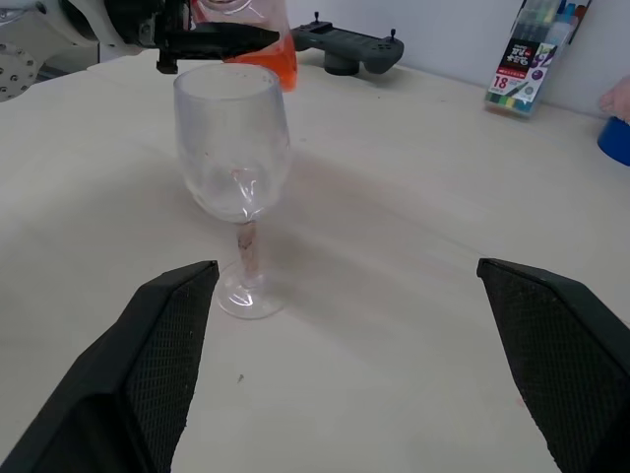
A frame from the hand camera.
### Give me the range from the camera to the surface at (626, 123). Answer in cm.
Roughly 47.9 cm.

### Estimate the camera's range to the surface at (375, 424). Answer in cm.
Roughly 24.3 cm.

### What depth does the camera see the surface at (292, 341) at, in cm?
Roughly 28.7 cm.

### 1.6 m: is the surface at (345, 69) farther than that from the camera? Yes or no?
No.

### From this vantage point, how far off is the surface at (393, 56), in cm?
Roughly 62.9 cm.

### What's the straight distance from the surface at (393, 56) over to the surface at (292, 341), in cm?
Roughly 52.7 cm.

